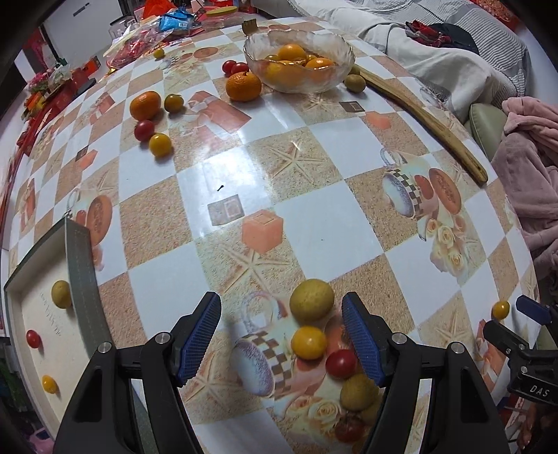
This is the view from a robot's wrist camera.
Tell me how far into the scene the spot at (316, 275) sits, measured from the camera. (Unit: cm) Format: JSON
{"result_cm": 14.4}

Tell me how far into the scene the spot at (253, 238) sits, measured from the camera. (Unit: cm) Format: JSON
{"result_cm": 15.0}

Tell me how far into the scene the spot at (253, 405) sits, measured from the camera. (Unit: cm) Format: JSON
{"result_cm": 11.6}

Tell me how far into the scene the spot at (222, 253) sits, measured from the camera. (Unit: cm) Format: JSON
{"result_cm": 14.7}

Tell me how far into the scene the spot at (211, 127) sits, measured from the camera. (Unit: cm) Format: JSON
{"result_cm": 18.0}

